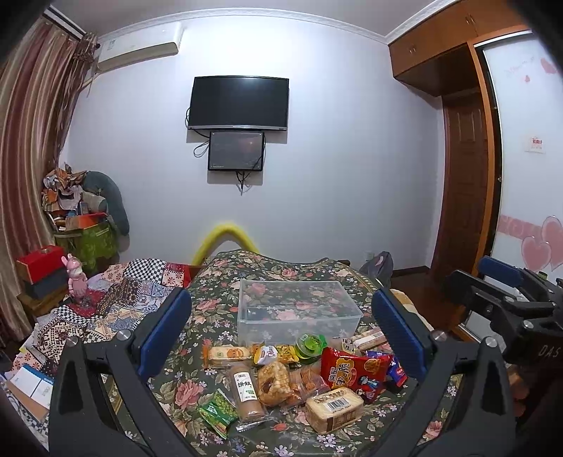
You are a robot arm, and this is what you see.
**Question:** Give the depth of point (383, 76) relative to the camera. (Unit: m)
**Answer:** 1.52 meters

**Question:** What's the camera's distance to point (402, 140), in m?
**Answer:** 1.70 meters

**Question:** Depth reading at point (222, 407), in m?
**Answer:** 0.23 meters

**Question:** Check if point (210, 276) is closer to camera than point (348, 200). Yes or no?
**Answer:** Yes

